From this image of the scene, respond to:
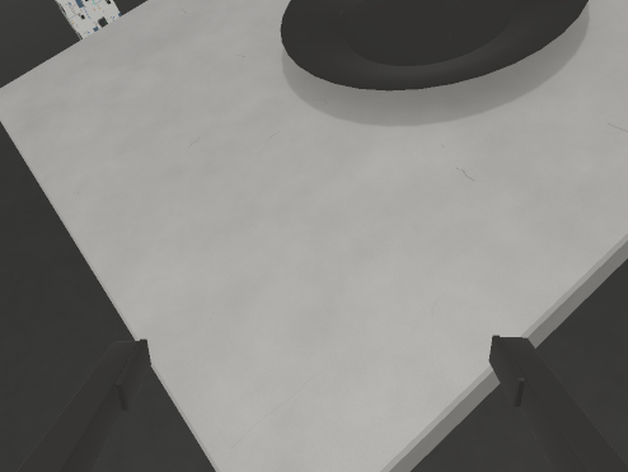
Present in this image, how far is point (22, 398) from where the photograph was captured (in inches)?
55.30

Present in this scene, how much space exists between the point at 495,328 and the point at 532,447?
0.96 m

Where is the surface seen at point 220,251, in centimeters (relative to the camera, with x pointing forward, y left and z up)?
(30.4, 5.6, -0.9)

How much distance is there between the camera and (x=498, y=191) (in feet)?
0.93

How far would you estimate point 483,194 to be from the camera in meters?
0.28

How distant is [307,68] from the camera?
1.192 feet

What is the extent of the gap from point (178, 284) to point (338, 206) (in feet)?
0.34

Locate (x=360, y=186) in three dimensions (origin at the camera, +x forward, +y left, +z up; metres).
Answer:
(0.309, -0.028, 0.030)

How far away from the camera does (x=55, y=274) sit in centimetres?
167.8

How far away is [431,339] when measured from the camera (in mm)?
238

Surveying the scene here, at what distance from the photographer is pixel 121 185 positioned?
36.6 centimetres

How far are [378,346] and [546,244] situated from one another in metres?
0.10

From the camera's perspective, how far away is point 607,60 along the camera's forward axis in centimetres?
32.5

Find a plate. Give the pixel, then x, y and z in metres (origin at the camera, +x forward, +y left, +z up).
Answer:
(432, 12), at (0.398, -0.092, 0.172)

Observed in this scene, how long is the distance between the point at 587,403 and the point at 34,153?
1106mm
